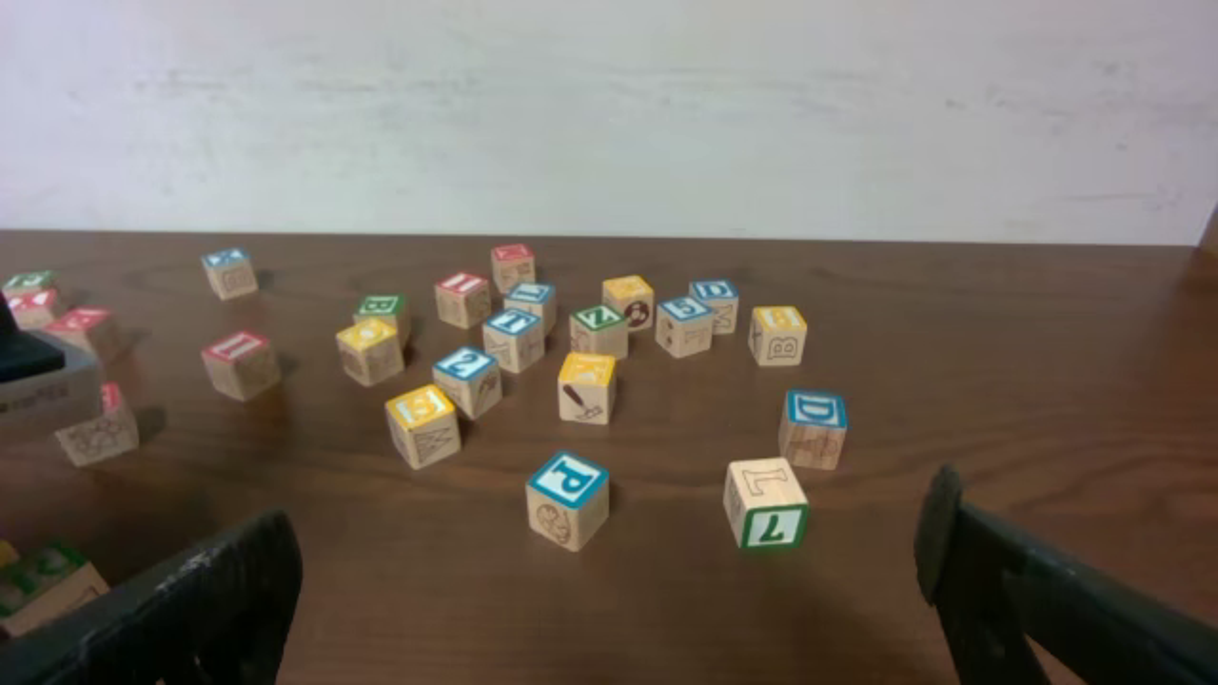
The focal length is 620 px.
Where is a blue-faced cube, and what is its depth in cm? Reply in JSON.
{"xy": [568, 486], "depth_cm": 28.8}
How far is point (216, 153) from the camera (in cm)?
58.6
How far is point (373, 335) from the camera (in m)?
0.40
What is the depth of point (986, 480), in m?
0.33
